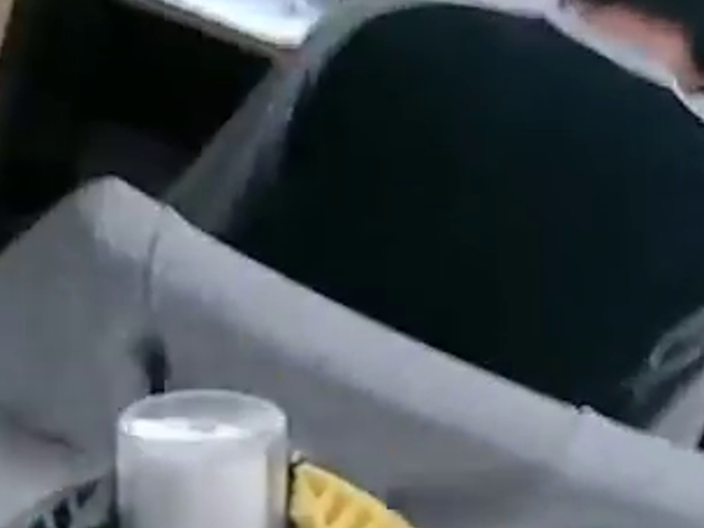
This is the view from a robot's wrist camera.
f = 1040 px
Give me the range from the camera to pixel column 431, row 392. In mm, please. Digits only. 447
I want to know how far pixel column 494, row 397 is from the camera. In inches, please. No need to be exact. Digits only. 18
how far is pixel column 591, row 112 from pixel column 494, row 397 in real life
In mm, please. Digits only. 381
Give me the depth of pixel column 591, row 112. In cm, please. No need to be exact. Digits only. 77
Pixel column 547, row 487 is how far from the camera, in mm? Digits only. 460
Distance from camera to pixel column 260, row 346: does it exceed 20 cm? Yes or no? yes
